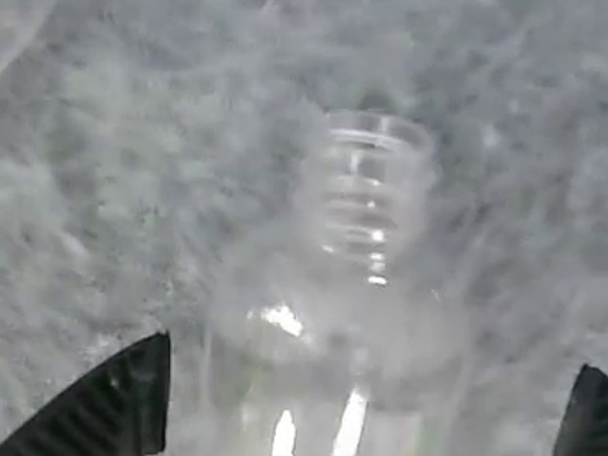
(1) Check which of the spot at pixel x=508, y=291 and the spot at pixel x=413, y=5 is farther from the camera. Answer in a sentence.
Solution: Checking the spot at pixel x=508, y=291 against the spot at pixel x=413, y=5, the farther from the camera turns out to be the spot at pixel x=508, y=291.
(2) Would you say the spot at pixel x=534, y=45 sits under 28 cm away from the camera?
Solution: yes
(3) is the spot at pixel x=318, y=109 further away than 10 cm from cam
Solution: yes
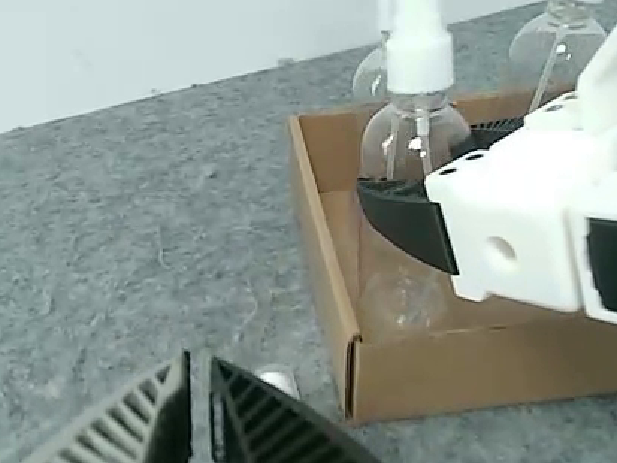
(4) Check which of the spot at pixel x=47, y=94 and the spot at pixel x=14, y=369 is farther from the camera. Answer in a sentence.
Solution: Checking the spot at pixel x=47, y=94 against the spot at pixel x=14, y=369, the farther from the camera turns out to be the spot at pixel x=47, y=94.
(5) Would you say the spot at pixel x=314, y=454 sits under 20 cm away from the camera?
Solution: yes
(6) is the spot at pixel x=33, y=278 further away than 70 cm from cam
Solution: no
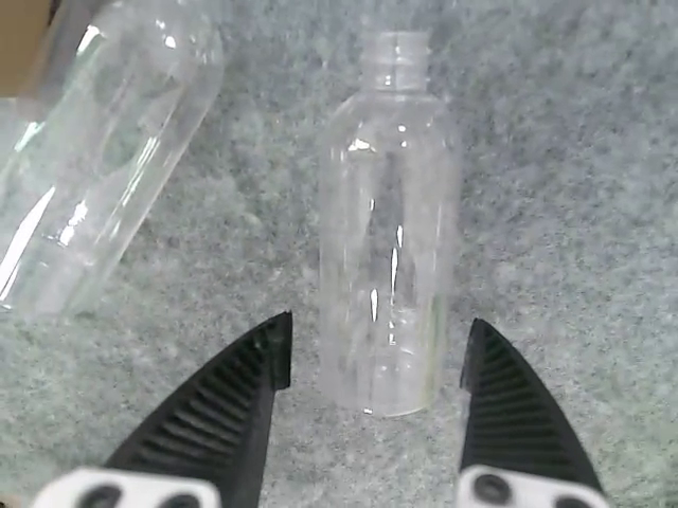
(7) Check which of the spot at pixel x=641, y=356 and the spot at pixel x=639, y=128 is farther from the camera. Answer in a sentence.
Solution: Checking the spot at pixel x=641, y=356 against the spot at pixel x=639, y=128, the farther from the camera turns out to be the spot at pixel x=641, y=356.
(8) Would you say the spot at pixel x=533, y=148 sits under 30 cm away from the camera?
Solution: yes
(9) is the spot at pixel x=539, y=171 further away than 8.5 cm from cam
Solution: yes
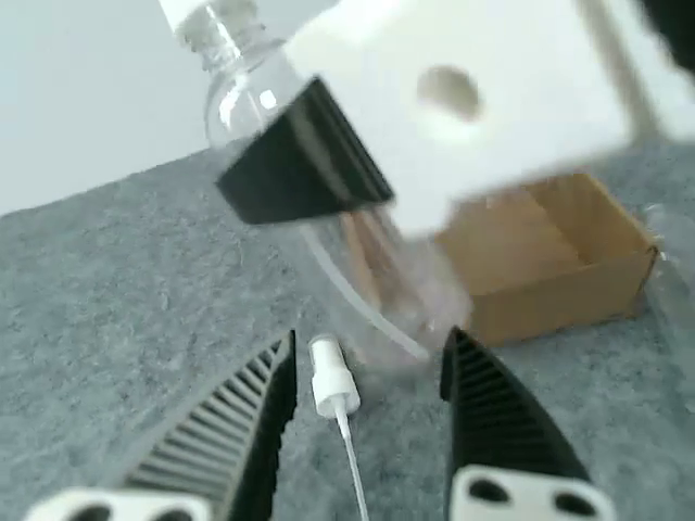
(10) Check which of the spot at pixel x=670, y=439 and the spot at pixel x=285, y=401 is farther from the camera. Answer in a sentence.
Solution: Checking the spot at pixel x=670, y=439 against the spot at pixel x=285, y=401, the farther from the camera turns out to be the spot at pixel x=670, y=439.
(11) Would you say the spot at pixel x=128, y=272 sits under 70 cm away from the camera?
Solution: yes
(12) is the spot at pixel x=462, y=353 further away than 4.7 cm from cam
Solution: yes
